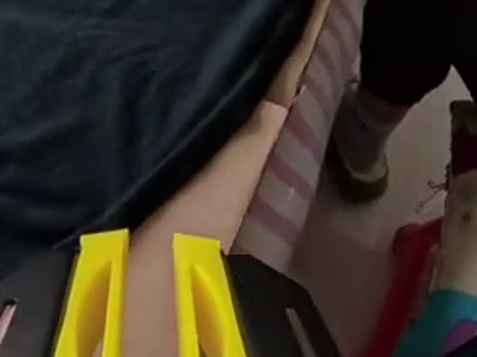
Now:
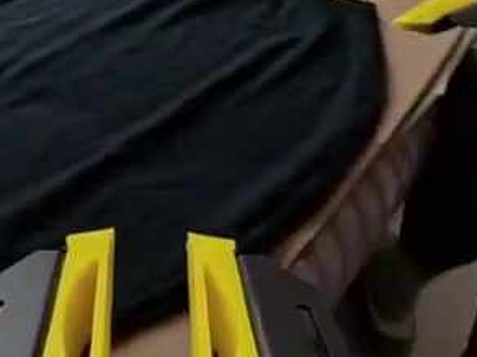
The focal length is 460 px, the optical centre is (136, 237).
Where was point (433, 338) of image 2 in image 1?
[411, 164]
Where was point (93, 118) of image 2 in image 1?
[44, 2]
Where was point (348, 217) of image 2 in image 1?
[320, 38]
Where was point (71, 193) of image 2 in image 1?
[52, 82]
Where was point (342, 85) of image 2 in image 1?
out of view
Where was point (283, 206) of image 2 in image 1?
[263, 36]
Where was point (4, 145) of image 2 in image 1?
out of view
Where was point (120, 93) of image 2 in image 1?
out of view
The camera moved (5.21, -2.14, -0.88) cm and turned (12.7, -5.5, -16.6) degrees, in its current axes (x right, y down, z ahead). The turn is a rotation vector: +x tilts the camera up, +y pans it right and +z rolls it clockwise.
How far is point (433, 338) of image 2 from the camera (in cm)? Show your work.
In image 1: (411, 164)
Lens distortion: too large to triangulate
Depth ~ 110.4 cm
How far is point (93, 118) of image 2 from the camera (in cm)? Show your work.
In image 1: (44, 2)
Lens distortion: too large to triangulate
Depth ~ 47.0 cm
